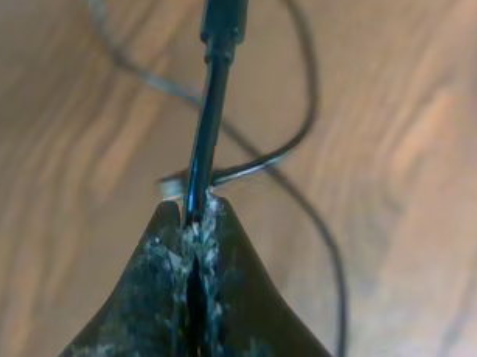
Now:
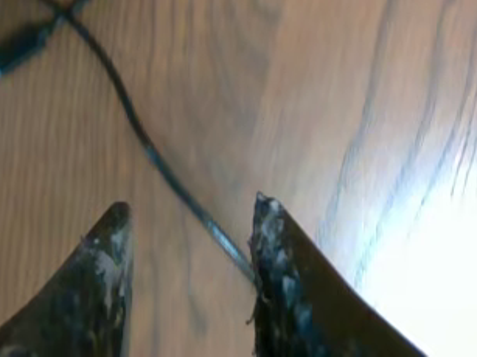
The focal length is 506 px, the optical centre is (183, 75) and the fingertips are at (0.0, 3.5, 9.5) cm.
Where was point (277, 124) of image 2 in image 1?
[391, 295]
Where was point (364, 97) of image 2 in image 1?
[463, 294]
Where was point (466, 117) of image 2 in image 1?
out of view
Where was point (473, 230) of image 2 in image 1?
out of view
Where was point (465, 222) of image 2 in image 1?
out of view
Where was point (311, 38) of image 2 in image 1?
[426, 234]
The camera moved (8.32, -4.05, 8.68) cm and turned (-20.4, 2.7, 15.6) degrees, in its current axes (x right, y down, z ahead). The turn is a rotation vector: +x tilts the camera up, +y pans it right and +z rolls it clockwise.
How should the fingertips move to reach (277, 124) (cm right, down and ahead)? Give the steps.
Match in image 1: (391, 295)
Lens distortion: small
Without the rotation = (391, 295) rotated by (20.4, -2.7, -15.6) degrees = (375, 48)
Shift in x = 375 - 277 = 98 px
Pixels from centre = 375 - 183 = 192 px
Depth = (focal length * move right - pixels from centre * move ahead) / shift = (506 * 8.32 - 192 * 8.68) / 98 = (4209.92 - 1666.56) / 98 = 2543.36 / 98 = 26.0 cm
Right of the camera = (x - centre x) * depth / focal length = (277 - 183) * 26.0 / 506 = 4.8 cm
Down from the camera = (y - centre y) * depth / focal length = (124 - 75) * 26.0 / 506 = 2.5 cm
Offset = (right, down, depth) - fingertips = (4.8, 2.5, 26.0) - (0.0, 3.5, 9.5) = (4.8, -1.0, 16.5) cm
Between the fingers? no
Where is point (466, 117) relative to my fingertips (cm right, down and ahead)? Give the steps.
Match in image 1: out of view, so can't triangulate
Depth ~ 23.9 cm
Right of the camera = (x - centre x) * depth / focal length = (466 - 183) * 23.9 / 506 = 13.4 cm
Down from the camera = (y - centre y) * depth / focal length = (117 - 75) * 23.9 / 506 = 2.0 cm
Offset = (right, down, depth) - fingertips = (13.4, 2.0, 23.9) - (0.0, 3.5, 9.5) = (13.4, -1.5, 14.4) cm
Between the fingers? no
